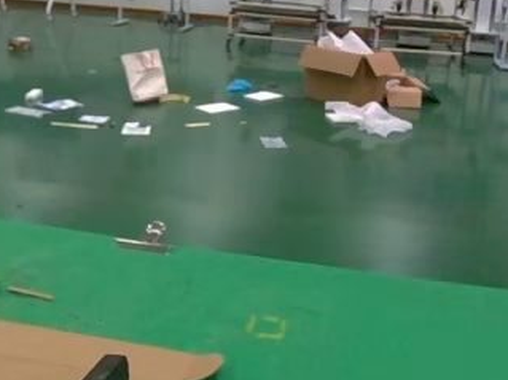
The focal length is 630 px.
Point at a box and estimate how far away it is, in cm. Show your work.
Location: (336, 75)
Endpoints: (305, 73), (388, 79)
Apparent size = √((388 − 305)² + (79 − 73)²) = 83 px
True size ≈ 61.5 cm
Distance = focal length × true size / apparent size = 630 × 61.5 / 83 = 466.8 cm
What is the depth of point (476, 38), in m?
6.436
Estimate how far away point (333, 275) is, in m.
0.753
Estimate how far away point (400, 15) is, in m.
6.140
